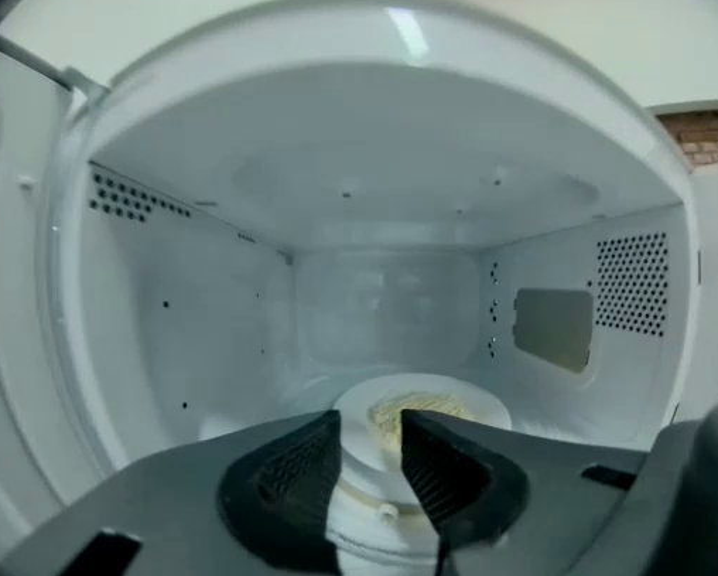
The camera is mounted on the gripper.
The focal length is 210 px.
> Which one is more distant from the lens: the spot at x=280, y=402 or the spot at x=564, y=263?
the spot at x=280, y=402
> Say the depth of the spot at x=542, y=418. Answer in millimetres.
144 mm
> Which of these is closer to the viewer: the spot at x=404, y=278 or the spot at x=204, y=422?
the spot at x=204, y=422
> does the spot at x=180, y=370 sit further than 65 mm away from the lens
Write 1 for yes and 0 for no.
1
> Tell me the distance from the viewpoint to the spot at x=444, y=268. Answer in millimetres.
311 mm
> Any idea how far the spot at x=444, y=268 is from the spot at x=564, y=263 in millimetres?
168 mm
